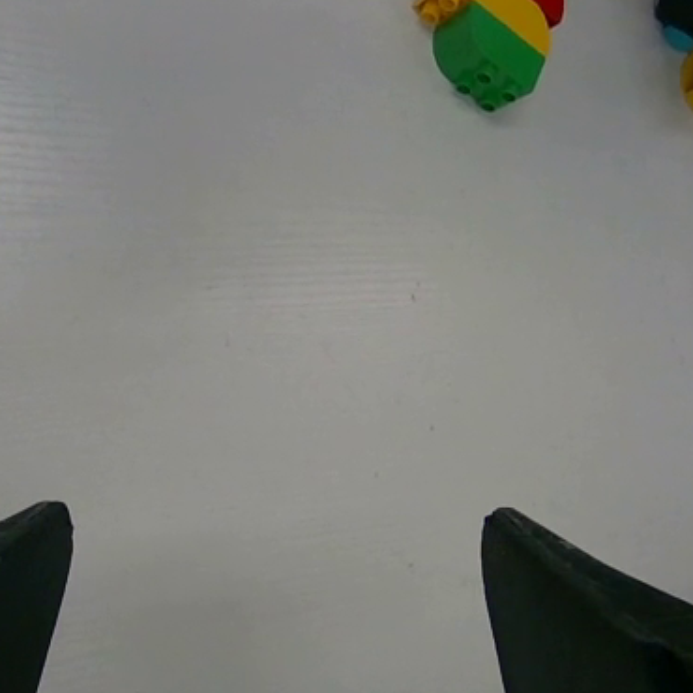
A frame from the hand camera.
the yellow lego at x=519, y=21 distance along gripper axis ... 28.7 centimetres.
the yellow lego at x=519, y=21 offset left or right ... 10.9 centimetres right.
